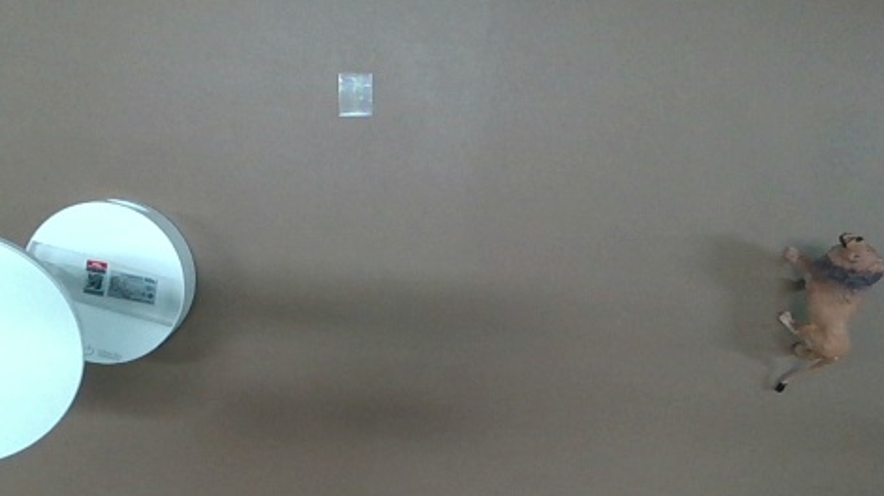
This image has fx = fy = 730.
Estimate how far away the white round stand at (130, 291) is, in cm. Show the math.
Actual span ≈ 11.2 cm
Endpoints: (84, 203), (158, 344)
Span in pixels = √((158 − 84)² + (344 − 203)²) = 159 px
Distance = focal length × actual span / span in pixels = 730 × 11.2 / 159 = 51.4 cm
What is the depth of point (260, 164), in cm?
53.1
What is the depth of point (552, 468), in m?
0.576
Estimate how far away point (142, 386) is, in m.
0.566
